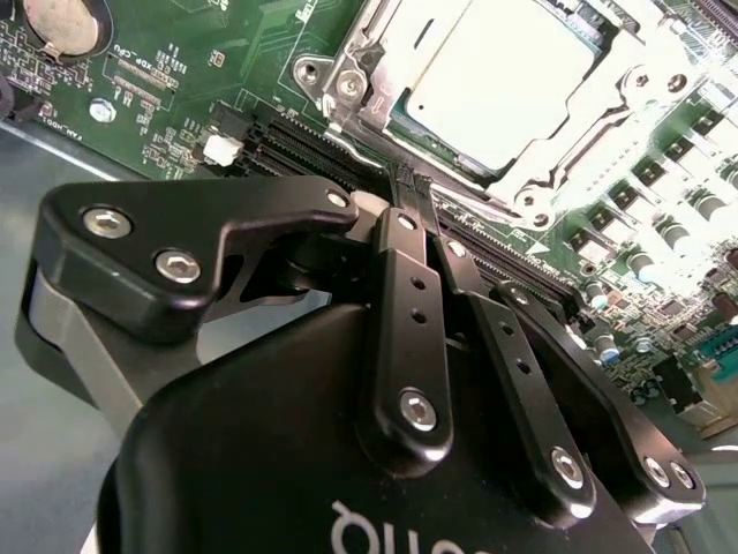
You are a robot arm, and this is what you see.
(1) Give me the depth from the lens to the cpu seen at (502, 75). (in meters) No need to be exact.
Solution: 0.13 meters
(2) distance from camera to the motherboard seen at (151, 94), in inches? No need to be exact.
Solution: 6 inches
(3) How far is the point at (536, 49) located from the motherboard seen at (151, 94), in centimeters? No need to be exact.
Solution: 12 centimeters
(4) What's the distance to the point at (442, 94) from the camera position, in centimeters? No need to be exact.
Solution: 13 centimeters
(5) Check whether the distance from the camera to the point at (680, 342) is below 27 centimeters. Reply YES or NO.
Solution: YES
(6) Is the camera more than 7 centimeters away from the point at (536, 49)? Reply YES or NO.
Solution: YES
